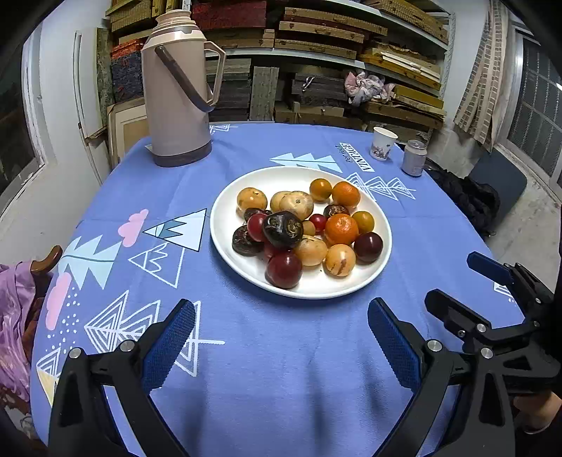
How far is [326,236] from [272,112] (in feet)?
4.328

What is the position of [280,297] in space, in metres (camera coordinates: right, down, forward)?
(-0.001, 0.067, 0.245)

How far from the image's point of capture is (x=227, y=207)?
1.025 ft

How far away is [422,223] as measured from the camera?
36.5 cm

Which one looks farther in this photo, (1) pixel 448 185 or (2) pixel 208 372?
(1) pixel 448 185

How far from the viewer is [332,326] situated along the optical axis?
22.3 centimetres

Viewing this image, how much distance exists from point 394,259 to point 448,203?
31.7 centimetres

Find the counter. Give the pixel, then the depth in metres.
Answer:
[281,368], 0.188 metres

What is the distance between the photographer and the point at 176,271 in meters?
0.256

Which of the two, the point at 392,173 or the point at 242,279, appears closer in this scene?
the point at 242,279

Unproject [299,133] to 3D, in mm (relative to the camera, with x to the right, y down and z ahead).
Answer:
(54, -329, 613)

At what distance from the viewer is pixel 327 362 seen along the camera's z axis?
0.194m

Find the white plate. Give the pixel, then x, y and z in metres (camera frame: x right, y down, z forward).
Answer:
(225, 243), at (-0.071, 0.005, 0.266)

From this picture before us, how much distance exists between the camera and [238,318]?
0.222 metres

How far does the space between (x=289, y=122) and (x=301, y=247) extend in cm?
133.3

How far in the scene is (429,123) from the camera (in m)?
1.183

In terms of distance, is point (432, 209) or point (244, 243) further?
point (432, 209)

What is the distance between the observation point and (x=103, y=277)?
229 millimetres

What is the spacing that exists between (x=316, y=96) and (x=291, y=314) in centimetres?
141.2
